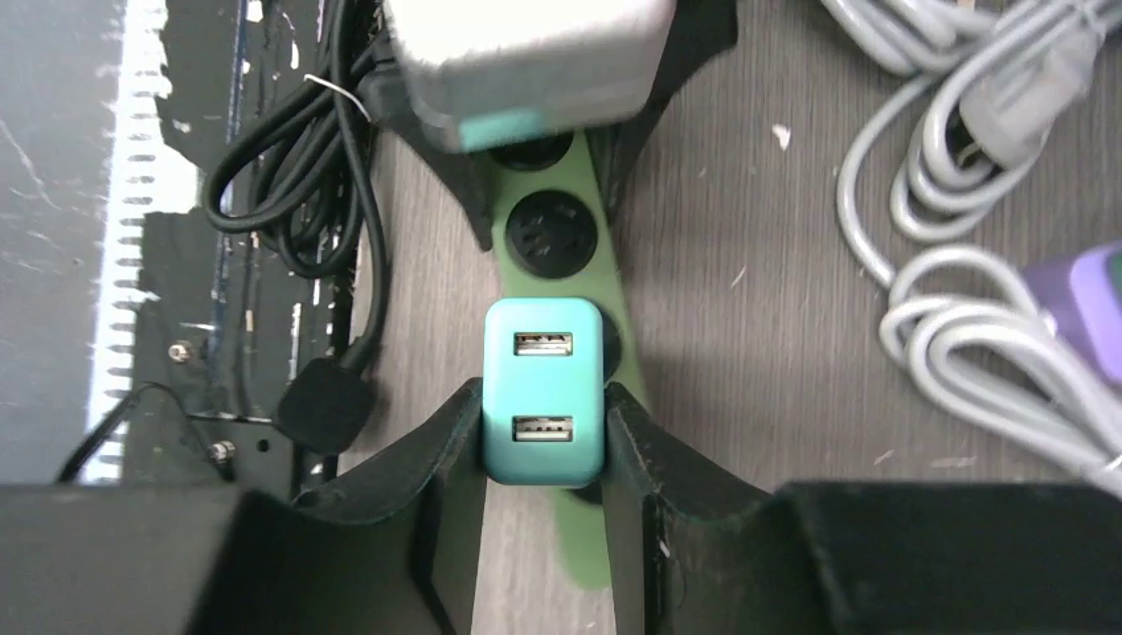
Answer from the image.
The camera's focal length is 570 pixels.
To crop this photo so the teal plug near (543, 331) is cut out but the purple power strip near (1073, 287) stays in, which side should be trimmed: left or right?
Left.

If the teal plug near (543, 331) and the purple power strip near (1073, 287) got mixed up and traded places, where would the purple power strip near (1073, 287) sit relative to the teal plug near (543, 331) afterward, right or left?
Left.

